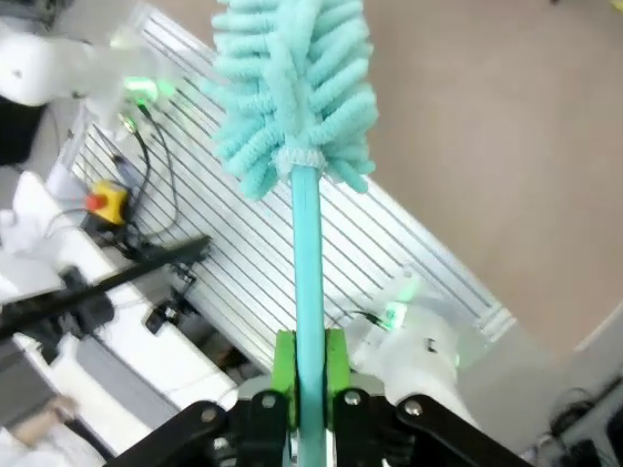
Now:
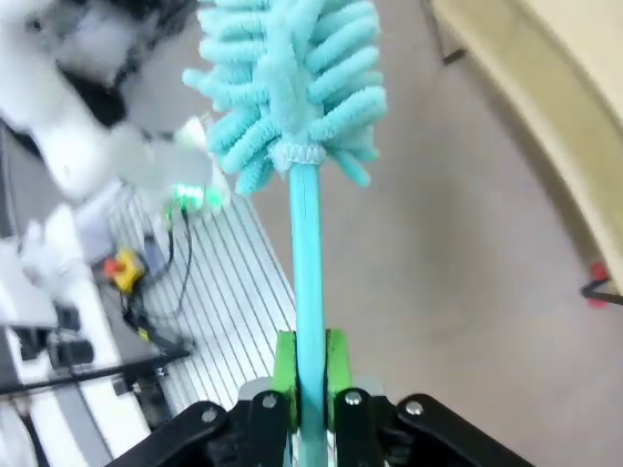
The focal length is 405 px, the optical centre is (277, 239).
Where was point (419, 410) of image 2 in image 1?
on the gripper
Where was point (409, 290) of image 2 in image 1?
[397, 57]
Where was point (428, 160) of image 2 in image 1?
out of view
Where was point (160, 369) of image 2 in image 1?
[185, 287]
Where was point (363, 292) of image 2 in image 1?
hidden
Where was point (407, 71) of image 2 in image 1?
out of view
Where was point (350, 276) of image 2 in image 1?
hidden
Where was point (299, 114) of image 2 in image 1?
moved
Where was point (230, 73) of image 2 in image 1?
moved
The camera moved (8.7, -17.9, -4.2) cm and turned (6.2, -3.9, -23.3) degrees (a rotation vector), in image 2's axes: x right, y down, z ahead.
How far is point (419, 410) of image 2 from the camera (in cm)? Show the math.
Match in image 1: it moves with the camera, so can't triangulate
Estimated depth ~ 9.6 cm
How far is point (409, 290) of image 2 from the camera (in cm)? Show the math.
Match in image 1: (397, 57)
Lens distortion: too large to triangulate
Estimated depth ~ 55.7 cm
